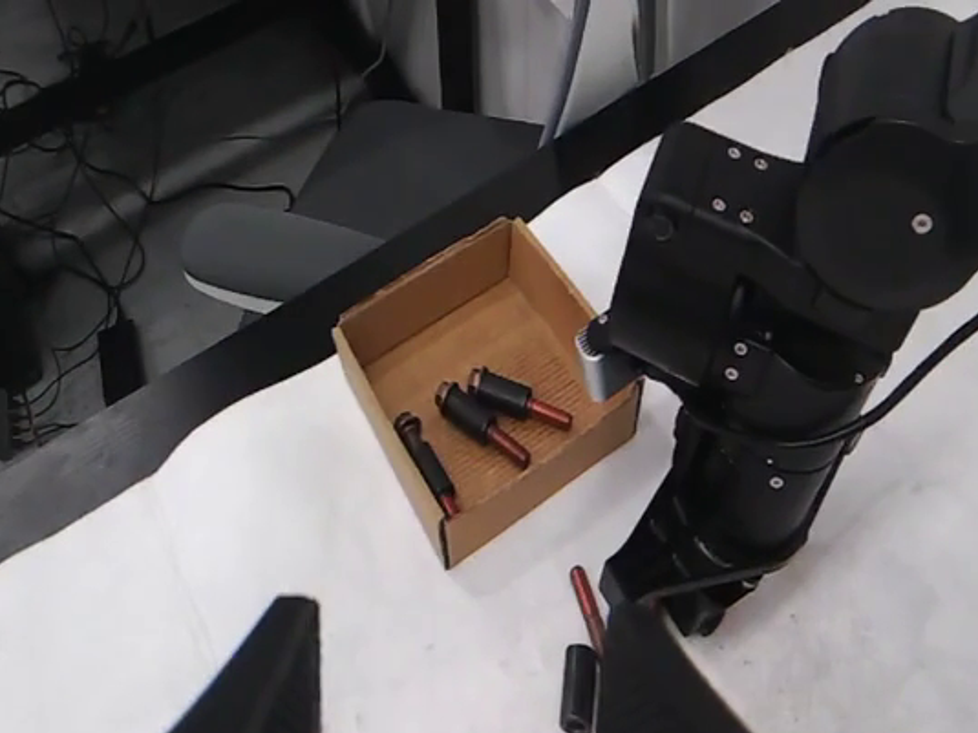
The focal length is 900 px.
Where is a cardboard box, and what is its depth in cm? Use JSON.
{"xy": [490, 302], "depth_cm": 61.5}
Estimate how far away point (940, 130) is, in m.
0.25
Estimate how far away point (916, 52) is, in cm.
26.8
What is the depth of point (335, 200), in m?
1.17
